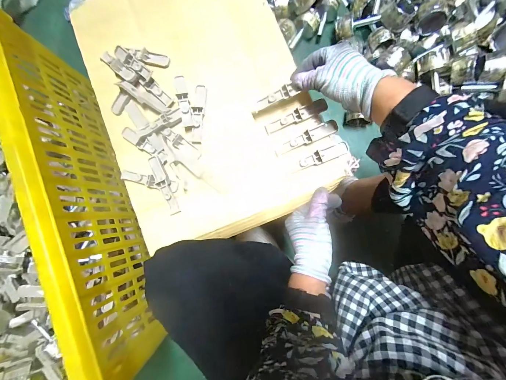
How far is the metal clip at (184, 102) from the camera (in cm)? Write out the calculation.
Opposite edges: (178, 76), (188, 127)
Actual size ≈ 8.9 cm
Apparent size = √((188 - 178)² + (127 - 76)²) = 52 px
Focal length ≈ 240 px
Depth = focal length · actual size / apparent size = 240 · 8.9 / 52 = 41.1 cm
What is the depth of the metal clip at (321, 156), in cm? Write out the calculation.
Opposite edges: (288, 168), (347, 146)
Actual size ≈ 9.7 cm
Apparent size = √((347 - 288)² + (168 - 146)²) = 63 px
Depth = focal length · actual size / apparent size = 240 · 9.7 / 63 = 37.0 cm
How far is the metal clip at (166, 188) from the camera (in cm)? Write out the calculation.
Opposite edges: (150, 157), (178, 213)
Actual size ≈ 10.2 cm
Apparent size = √((178 - 150)² + (213 - 157)²) = 63 px
Depth = focal length · actual size / apparent size = 240 · 10.2 / 63 = 38.9 cm
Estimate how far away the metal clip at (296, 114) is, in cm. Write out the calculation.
Opposite edges: (265, 129), (327, 103)
Actual size ≈ 10.4 cm
Apparent size = √((327 - 265)² + (129 - 103)²) = 67 px
Depth = focal length · actual size / apparent size = 240 · 10.4 / 67 = 37.3 cm
